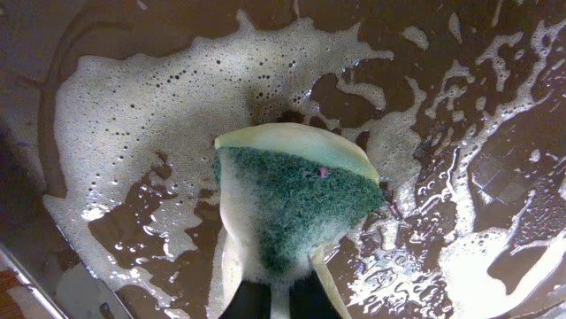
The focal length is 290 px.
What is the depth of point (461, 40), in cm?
10.6
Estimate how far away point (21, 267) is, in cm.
10.4
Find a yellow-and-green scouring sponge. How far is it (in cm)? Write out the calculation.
Pixel: (296, 204)
Edges: (277, 123), (315, 250)
Apparent size = sqrt((315 - 277)**2 + (250 - 123)**2) = 133 px
Actual size ~ 4.0 cm
Distance from the camera = focal length * actual size / apparent size = 290 * 4.0 / 133 = 8.7 cm
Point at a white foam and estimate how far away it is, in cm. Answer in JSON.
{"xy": [151, 115], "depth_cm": 9.9}
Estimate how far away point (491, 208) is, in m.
0.150
